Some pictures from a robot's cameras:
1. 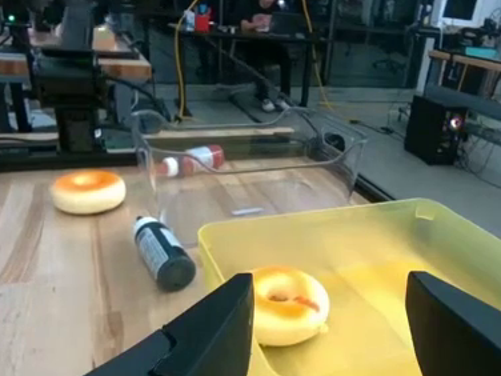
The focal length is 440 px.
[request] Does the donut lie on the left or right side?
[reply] left
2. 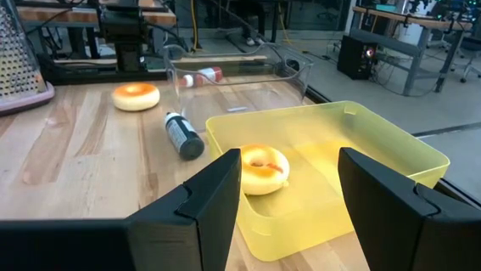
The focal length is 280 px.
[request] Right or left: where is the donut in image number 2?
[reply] left
